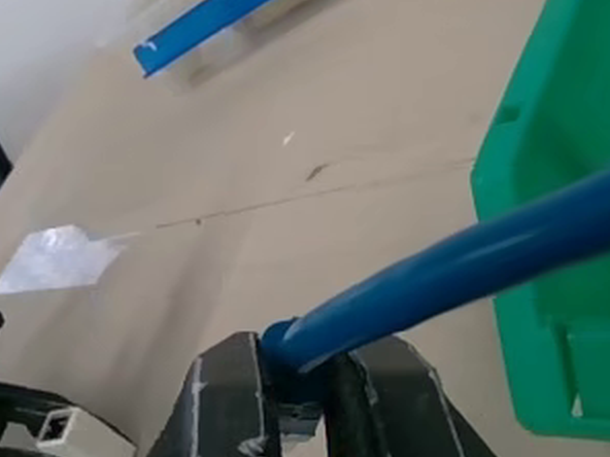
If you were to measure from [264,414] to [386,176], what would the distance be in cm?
28.3

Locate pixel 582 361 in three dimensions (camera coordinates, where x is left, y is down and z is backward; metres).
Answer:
(-0.061, 0.030, -0.186)

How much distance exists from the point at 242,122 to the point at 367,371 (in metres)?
0.412

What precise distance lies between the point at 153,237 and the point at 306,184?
0.379ft

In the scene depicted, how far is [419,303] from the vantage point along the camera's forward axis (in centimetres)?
7.1

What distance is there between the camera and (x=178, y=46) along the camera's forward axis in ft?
1.820

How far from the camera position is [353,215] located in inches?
13.73

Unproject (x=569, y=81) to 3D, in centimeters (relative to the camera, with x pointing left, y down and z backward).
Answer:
(-6.1, -3.4, -20.0)

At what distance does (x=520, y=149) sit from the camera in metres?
0.185

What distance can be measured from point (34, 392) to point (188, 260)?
0.384 feet

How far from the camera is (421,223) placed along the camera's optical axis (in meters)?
0.315

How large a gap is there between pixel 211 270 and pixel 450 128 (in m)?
0.131

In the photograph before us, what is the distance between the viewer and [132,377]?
37.5 cm

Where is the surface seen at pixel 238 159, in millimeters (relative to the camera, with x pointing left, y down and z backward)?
(38, -38, -454)

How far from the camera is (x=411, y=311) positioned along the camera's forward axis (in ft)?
0.237

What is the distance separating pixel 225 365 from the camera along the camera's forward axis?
3.20 inches

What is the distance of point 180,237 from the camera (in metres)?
0.439

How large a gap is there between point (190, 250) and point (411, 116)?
5.26 inches
